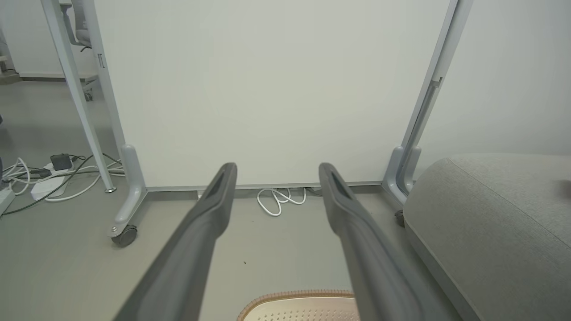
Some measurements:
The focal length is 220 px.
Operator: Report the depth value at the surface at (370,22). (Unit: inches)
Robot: 23.6 inches
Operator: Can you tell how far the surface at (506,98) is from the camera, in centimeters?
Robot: 77.8 centimeters
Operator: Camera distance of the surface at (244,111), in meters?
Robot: 0.668 meters
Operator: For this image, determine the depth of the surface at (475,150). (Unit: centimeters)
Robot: 88.4 centimeters
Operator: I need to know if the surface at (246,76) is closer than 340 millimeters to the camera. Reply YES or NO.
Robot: NO
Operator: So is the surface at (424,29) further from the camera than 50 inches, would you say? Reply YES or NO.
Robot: NO
